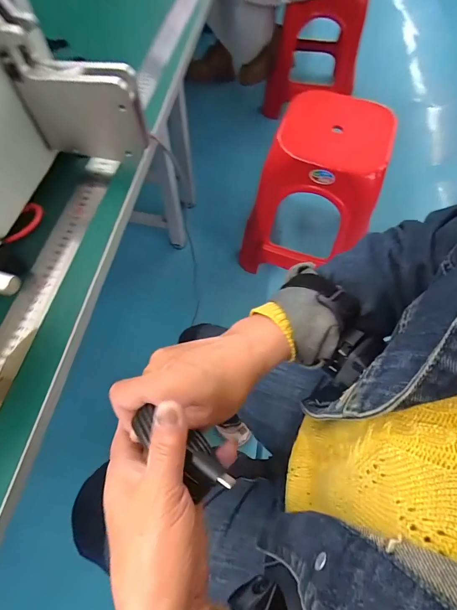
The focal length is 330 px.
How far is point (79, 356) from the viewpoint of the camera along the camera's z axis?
158.0 centimetres

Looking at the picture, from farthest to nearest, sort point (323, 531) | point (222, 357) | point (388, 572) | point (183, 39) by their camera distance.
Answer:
point (183, 39) > point (222, 357) > point (323, 531) > point (388, 572)

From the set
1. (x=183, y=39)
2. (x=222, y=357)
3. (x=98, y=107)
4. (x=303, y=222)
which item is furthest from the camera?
(x=303, y=222)

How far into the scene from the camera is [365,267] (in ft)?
0.953

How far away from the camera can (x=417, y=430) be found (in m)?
0.165

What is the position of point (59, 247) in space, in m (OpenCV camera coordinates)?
(-0.186, -0.063, 0.366)

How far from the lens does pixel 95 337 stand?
5.091ft

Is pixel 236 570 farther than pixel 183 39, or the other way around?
pixel 183 39

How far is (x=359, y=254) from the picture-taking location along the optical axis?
30.5 centimetres

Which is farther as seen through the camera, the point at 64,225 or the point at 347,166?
the point at 347,166

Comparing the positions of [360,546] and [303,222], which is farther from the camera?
[303,222]

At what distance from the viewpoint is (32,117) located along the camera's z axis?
362 millimetres

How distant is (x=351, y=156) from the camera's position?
1.033 meters

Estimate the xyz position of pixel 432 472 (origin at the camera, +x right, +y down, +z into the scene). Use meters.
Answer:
(0.095, 0.078, 0.155)

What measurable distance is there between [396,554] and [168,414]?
0.117 metres

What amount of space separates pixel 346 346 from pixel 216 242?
1.135 meters

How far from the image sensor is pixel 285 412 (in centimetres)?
46.1

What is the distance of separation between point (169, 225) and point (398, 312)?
115.9 cm

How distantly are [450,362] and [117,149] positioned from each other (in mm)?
374

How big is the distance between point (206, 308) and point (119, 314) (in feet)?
1.323

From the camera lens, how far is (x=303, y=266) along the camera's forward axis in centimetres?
31.2

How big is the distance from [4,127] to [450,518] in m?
0.511

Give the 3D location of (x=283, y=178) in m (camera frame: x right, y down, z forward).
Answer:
(0.175, -0.401, 1.054)
